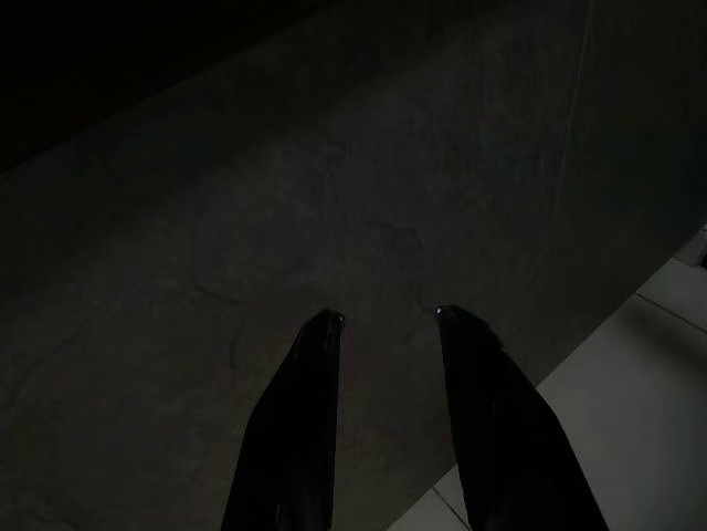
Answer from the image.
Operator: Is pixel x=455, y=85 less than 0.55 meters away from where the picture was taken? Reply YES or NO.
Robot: YES.
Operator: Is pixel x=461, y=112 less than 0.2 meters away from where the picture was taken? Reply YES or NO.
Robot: NO.
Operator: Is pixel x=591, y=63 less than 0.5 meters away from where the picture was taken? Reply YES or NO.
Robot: YES.
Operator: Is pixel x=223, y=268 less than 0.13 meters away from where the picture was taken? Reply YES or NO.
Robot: NO.
